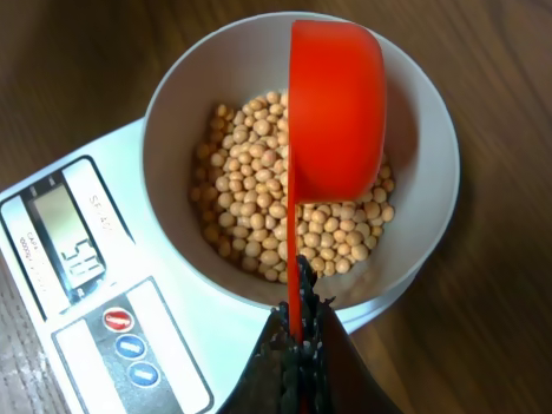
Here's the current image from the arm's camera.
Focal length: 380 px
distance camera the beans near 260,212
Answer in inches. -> about 6.7 in
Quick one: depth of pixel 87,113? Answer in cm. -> about 23.2 cm
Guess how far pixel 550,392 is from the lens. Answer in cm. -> about 20.5 cm
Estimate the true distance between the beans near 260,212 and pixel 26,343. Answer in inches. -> about 5.6 in
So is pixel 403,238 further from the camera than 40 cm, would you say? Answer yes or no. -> no
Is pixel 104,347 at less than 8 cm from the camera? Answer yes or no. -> no
